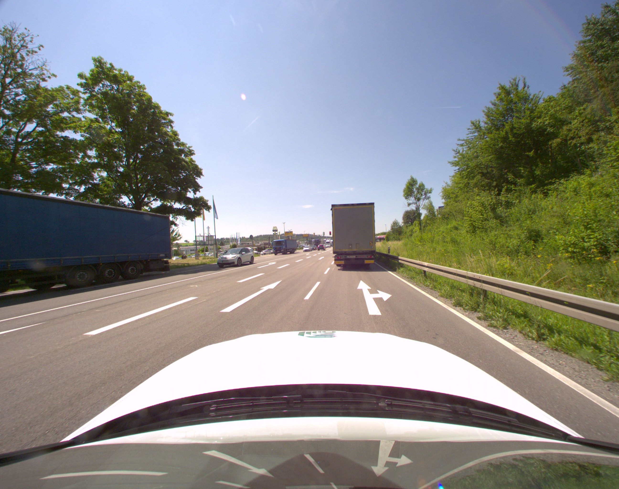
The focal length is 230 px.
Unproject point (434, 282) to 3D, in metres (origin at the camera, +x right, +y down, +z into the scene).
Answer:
(4.18, 1.33, 8.05)

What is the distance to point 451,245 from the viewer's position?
16062 mm

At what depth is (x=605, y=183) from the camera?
11.0 metres

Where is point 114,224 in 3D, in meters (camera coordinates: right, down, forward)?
(-10.82, -0.98, 12.59)

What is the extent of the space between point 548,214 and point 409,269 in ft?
24.5

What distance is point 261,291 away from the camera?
314 inches

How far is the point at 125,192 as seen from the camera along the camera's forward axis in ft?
64.6

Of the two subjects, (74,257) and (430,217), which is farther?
(430,217)

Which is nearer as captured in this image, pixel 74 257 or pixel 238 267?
pixel 74 257

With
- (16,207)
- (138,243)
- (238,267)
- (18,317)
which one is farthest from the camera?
(238,267)

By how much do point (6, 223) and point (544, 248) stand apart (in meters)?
20.2

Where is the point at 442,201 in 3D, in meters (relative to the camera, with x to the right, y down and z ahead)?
(29.43, -9.30, 52.80)

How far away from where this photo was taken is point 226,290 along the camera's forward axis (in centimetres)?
843

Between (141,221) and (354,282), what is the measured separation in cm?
1351

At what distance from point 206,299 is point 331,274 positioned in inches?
257

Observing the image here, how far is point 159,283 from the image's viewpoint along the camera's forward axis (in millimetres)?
11143

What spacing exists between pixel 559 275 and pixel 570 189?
410 inches

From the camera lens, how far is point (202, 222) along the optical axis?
144 feet

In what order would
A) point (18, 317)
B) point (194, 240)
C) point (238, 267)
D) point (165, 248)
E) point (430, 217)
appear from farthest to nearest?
point (194, 240)
point (430, 217)
point (238, 267)
point (165, 248)
point (18, 317)

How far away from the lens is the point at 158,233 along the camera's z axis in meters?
15.6

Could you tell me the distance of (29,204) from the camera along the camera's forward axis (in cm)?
918

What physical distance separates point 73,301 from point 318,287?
802cm

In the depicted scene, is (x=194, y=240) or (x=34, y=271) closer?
(x=34, y=271)
